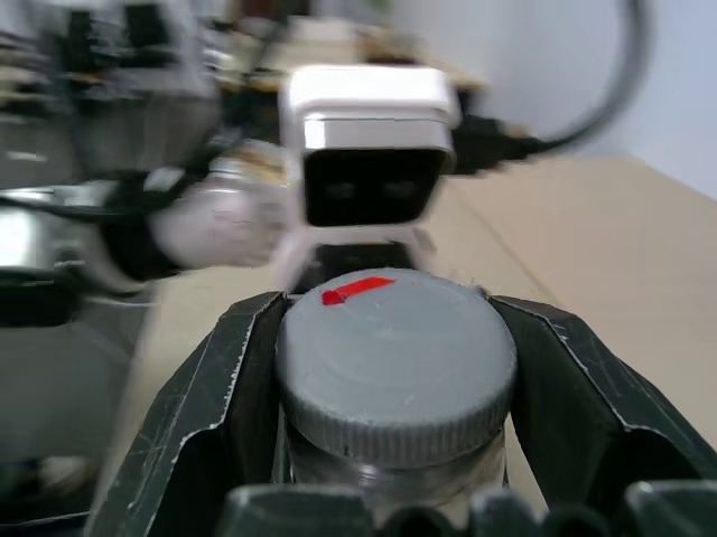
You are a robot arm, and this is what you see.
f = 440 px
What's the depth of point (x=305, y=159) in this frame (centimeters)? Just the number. 11.7
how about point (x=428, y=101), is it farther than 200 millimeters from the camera no
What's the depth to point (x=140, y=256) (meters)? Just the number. 0.229
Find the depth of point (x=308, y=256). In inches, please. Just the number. 5.9
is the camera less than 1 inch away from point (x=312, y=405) no
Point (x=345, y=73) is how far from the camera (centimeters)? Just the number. 11.8
